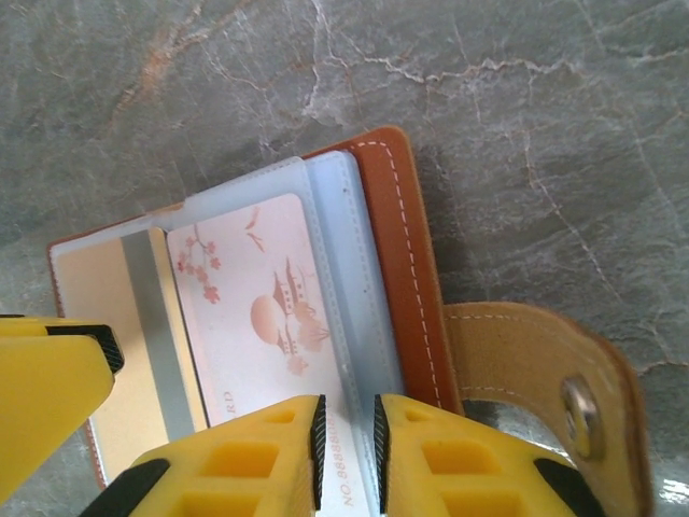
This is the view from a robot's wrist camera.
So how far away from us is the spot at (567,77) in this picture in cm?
8.9
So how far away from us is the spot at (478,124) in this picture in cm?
9.8
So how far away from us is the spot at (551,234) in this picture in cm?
9.4
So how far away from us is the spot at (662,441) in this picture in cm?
9.0
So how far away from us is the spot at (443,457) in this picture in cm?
7.1
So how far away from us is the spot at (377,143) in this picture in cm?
8.9
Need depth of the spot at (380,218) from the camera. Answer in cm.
9.0
